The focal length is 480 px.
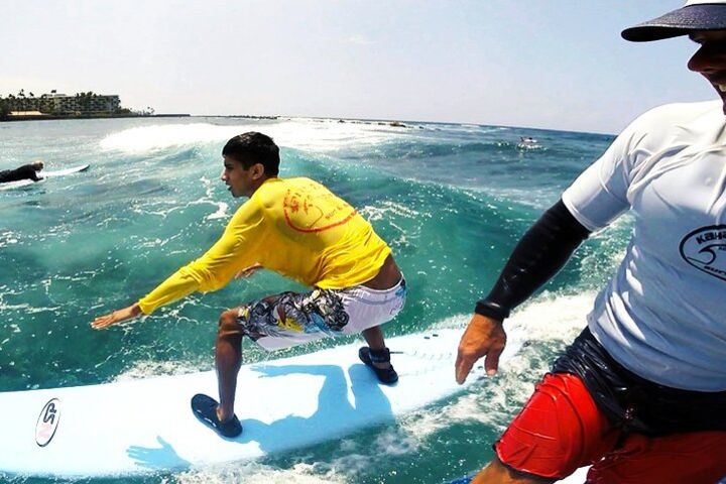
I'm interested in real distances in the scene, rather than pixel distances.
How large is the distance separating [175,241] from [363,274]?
5263 mm

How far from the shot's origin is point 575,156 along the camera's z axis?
30594 mm

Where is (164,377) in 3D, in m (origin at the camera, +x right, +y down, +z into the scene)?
(-1.55, 1.06, 3.80)

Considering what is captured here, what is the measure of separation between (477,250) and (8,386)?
18.8 feet

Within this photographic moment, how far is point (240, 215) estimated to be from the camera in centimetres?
264

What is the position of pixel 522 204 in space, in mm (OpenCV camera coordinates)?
(3485, -824, 10562)

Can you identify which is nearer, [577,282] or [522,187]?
[577,282]

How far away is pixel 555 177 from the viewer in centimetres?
1652

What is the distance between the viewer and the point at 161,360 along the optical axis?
4480 mm

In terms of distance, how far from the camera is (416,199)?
941 cm

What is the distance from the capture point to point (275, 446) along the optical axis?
3.15 meters

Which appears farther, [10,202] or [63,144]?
[63,144]

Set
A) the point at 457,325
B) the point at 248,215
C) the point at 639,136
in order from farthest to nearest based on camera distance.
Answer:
the point at 457,325 > the point at 248,215 > the point at 639,136

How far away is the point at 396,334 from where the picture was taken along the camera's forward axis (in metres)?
5.00

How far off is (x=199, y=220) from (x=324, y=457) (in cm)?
592

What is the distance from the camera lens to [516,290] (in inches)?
64.5

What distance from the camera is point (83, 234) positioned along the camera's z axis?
7.76 meters

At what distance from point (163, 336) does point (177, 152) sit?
42.4 feet

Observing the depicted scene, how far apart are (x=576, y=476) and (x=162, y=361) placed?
11.7 feet

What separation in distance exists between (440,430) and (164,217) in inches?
265

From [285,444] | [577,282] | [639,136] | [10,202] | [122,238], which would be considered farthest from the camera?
[10,202]

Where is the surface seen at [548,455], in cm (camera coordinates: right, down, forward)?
(55, 63, 143)

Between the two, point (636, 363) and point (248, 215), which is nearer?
point (636, 363)
